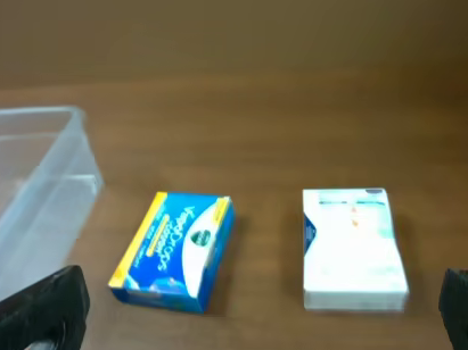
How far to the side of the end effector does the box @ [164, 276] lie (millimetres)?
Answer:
left by 94 millimetres
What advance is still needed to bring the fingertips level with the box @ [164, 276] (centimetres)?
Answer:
16.8 centimetres
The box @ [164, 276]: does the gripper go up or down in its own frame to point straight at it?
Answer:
down
